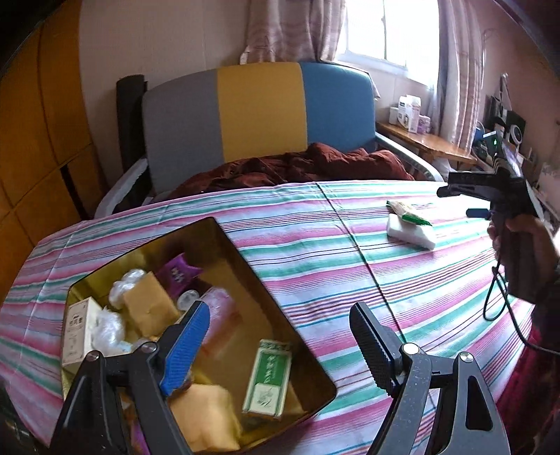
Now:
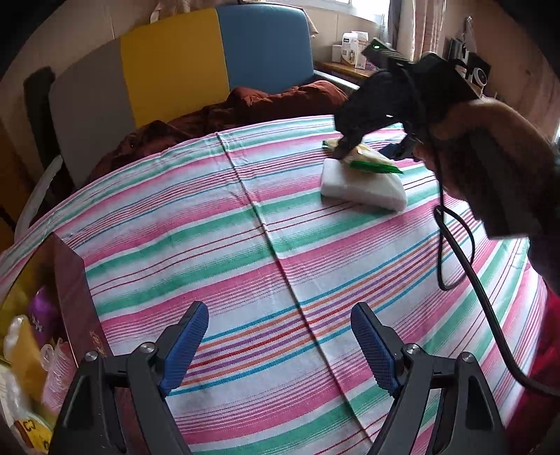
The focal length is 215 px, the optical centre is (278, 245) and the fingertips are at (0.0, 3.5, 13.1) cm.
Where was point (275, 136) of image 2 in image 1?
[358, 193]
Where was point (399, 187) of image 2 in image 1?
[432, 235]
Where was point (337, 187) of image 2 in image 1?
[396, 231]
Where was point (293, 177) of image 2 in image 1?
[371, 222]
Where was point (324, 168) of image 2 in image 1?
[389, 219]
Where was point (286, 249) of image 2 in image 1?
[370, 260]
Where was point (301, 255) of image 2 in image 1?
[377, 263]
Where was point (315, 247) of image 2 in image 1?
[385, 261]
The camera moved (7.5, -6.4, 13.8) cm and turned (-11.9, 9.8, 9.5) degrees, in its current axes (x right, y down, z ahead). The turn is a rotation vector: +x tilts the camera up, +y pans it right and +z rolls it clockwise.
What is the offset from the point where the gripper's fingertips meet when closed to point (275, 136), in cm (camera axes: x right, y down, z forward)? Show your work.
Match in image 1: (358, 193)
Lens distortion: too large to triangulate
Estimated depth ≈ 29.4 cm
Right of the camera ≈ -0.4 cm
Down from the camera ≈ -16.4 cm
Offset = (right, down, depth) - fingertips = (-0.4, -16.4, 29.4) - (0.0, 3.5, 13.1) = (-0.4, -19.9, 16.3) cm
Between the fingers? no
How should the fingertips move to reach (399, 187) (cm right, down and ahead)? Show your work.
Match in image 1: (432, 235)
Lens distortion: too large to triangulate
Estimated depth ≈ 20.5 cm
Right of the camera ≈ 13.4 cm
Down from the camera ≈ -6.4 cm
Offset = (right, down, depth) - fingertips = (13.4, -6.4, 20.5) - (0.0, 3.5, 13.1) = (13.4, -9.9, 7.4) cm
Between the fingers? no
